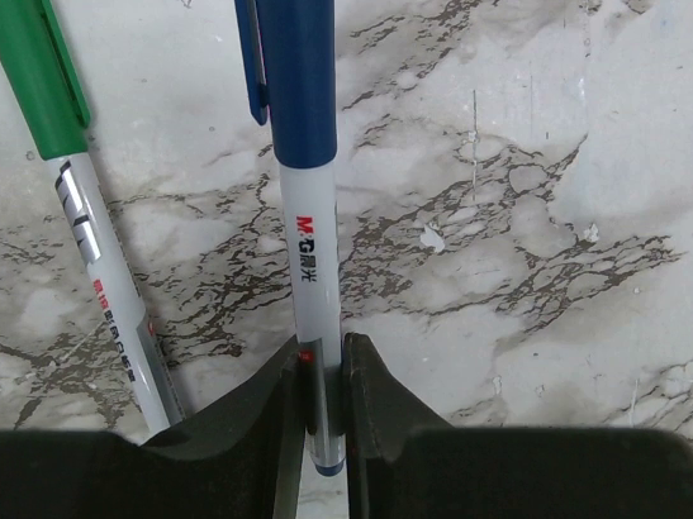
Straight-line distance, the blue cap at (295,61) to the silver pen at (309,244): 3 cm.
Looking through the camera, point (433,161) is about 15 cm away.
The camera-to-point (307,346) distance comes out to 12 cm.
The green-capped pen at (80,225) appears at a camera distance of 12 cm.
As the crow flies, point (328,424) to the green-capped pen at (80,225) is 8 cm.
